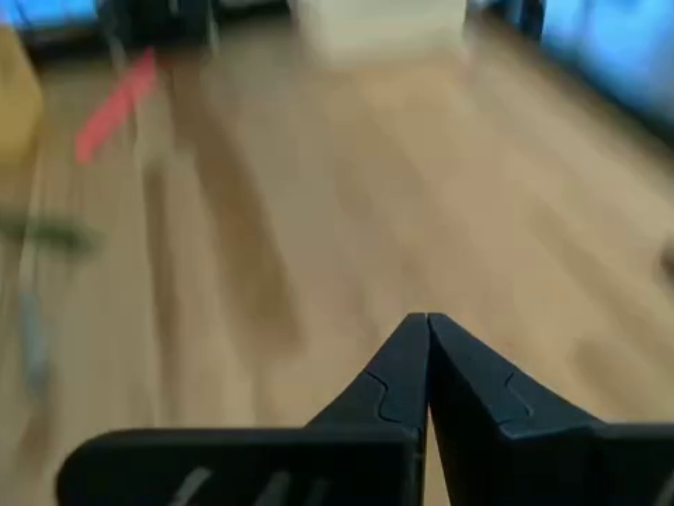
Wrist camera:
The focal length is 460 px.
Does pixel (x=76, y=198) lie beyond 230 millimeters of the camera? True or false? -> True.
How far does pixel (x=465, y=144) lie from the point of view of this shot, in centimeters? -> 38.8 centimeters.
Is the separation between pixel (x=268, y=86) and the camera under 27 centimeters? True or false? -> False.
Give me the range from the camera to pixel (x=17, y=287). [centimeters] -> 33.7 centimeters.
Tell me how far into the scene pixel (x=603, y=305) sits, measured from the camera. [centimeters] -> 26.8 centimeters.
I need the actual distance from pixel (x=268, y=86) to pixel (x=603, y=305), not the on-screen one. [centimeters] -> 38.1 centimeters.
